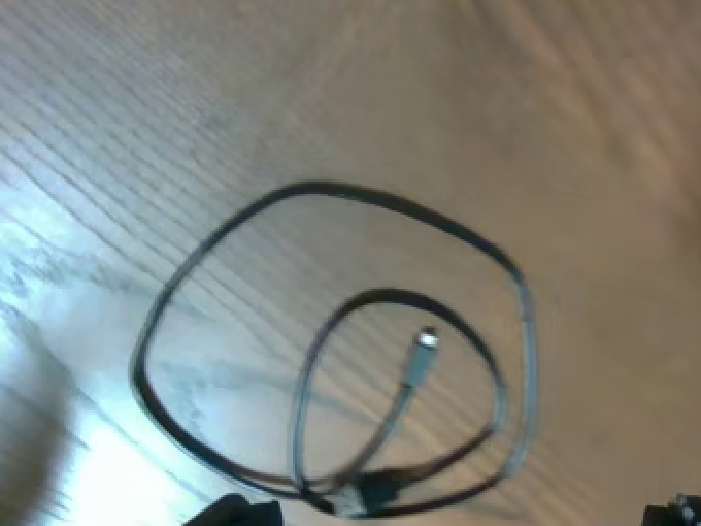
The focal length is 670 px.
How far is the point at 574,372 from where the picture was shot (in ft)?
1.153

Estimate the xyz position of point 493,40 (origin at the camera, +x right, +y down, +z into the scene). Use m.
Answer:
(0.066, -0.101, 0.303)

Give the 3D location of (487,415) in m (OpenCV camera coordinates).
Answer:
(0.074, 0.082, 0.352)

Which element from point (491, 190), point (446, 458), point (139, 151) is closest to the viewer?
point (139, 151)

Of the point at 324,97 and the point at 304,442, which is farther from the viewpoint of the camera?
the point at 304,442

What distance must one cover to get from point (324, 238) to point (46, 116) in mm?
121

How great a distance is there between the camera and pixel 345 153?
30.9cm

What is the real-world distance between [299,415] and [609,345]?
0.169 meters

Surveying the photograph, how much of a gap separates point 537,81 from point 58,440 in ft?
0.908

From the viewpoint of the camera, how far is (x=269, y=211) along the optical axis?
0.312 metres

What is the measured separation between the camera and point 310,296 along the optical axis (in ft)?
1.063

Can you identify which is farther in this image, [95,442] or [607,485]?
[607,485]

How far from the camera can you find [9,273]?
30.7 cm

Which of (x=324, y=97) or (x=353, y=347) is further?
(x=353, y=347)

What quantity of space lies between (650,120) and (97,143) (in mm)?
254

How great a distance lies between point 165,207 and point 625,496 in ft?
0.990

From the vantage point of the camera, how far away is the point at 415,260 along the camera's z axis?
1.069ft

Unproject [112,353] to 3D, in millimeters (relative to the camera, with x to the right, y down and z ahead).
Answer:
(-105, 41, 321)

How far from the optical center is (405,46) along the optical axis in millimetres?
300

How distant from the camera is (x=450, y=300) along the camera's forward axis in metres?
0.333

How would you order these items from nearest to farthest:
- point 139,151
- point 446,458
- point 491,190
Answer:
1. point 139,151
2. point 491,190
3. point 446,458

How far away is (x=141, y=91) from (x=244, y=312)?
10.3cm

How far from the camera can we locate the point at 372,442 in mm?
348
